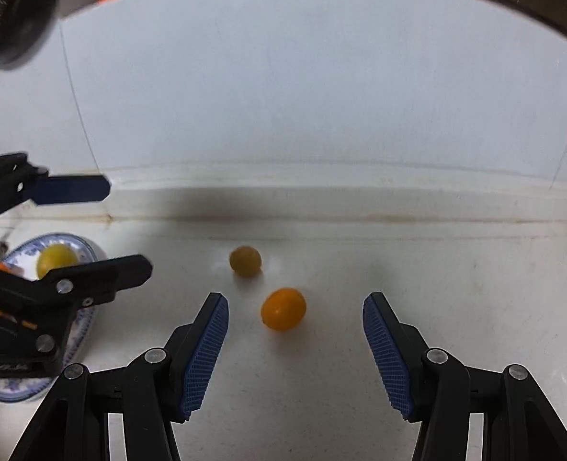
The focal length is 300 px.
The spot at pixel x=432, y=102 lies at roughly 0.23 m from the camera.
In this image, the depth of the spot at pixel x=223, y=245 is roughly 0.29 m.
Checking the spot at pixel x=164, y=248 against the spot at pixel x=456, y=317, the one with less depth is the spot at pixel x=456, y=317.
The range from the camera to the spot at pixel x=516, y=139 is 0.24 m.
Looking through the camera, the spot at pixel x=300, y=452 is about 0.15 m away.
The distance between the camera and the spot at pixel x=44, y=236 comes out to 0.28 m.
